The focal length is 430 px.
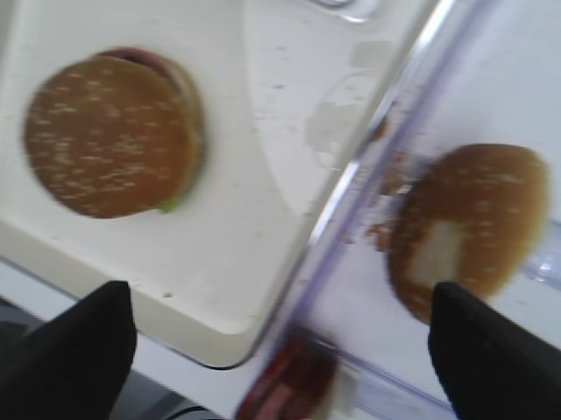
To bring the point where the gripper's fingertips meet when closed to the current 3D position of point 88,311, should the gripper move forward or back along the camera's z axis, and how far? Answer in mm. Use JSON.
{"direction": "back", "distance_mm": 23}

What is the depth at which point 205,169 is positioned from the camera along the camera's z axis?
27.6 cm

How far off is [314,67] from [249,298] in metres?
0.159

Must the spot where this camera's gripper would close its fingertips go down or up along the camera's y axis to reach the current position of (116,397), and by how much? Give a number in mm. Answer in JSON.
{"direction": "down", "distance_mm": 18}

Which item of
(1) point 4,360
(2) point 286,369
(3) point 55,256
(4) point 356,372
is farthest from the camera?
(3) point 55,256

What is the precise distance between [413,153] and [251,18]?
120 millimetres

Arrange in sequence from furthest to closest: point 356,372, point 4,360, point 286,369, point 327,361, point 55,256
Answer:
point 55,256
point 356,372
point 327,361
point 286,369
point 4,360

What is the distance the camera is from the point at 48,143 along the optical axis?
0.722 ft

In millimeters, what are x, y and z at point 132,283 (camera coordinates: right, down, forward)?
(-110, 63, 314)

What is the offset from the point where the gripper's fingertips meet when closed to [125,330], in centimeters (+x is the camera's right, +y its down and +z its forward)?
(-4.1, 0.2, -0.7)

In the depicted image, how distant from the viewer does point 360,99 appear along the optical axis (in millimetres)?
241

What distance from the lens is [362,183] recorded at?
0.255 m

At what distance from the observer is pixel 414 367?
283mm

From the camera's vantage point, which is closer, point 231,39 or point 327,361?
point 231,39

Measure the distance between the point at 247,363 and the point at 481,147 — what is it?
21.9 centimetres

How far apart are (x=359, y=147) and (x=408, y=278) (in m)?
0.087

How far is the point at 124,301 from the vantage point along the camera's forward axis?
0.111m

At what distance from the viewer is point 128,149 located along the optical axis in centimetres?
22.1

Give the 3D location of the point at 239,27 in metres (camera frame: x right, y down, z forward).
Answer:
(-0.025, -0.097, 0.247)

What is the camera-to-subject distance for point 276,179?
0.873 feet

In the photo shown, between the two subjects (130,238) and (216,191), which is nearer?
(216,191)

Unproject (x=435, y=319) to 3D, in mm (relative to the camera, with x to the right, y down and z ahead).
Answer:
(41, 33, 116)

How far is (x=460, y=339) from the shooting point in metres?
0.101

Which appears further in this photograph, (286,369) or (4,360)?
(286,369)

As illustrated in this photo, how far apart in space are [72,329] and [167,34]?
0.695 ft

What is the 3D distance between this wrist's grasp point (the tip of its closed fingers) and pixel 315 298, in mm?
171

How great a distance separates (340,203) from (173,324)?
5.84 inches
